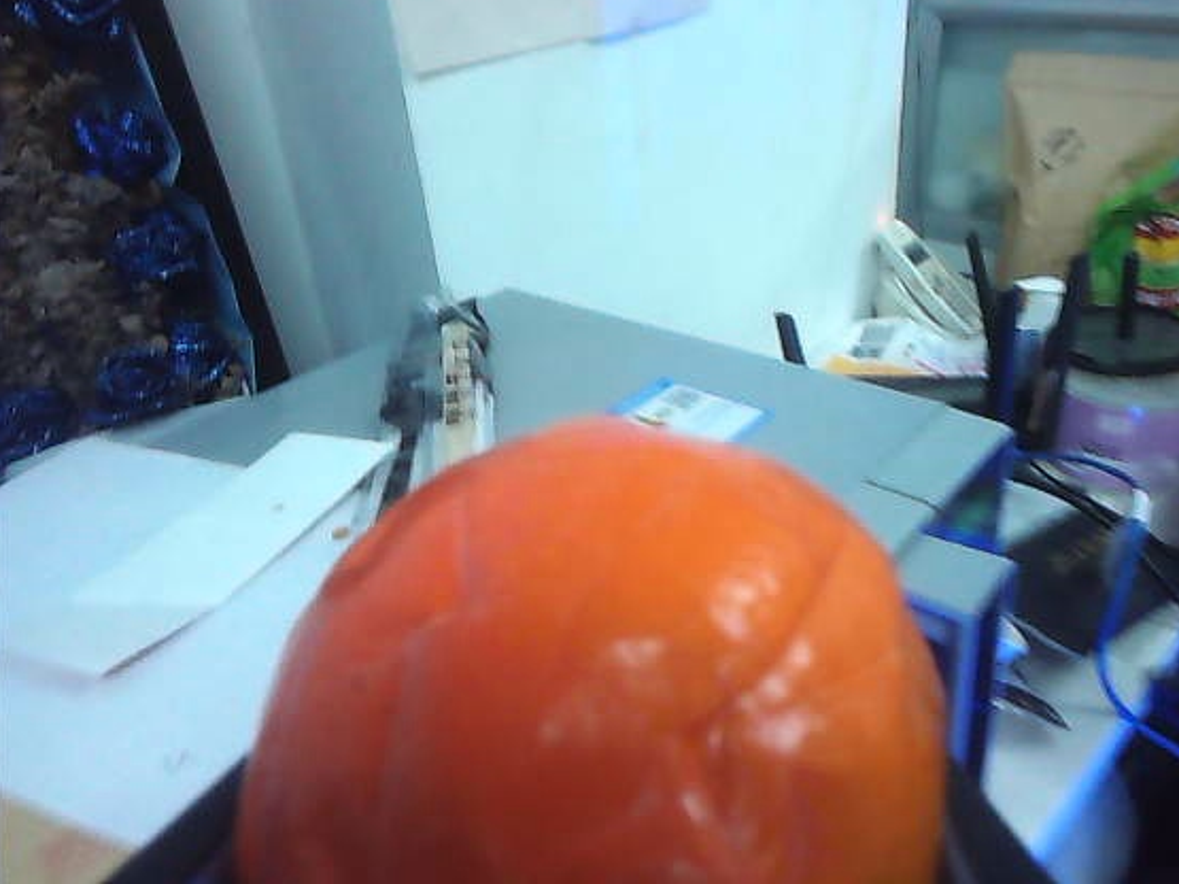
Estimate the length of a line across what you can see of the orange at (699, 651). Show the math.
True size ≈ 6.1 cm
Edge pixels: (285, 651), (927, 651)
Apparent size = 927 - 285 = 642 px
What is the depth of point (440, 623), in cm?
8.0
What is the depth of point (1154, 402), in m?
0.815
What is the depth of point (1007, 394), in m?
0.674
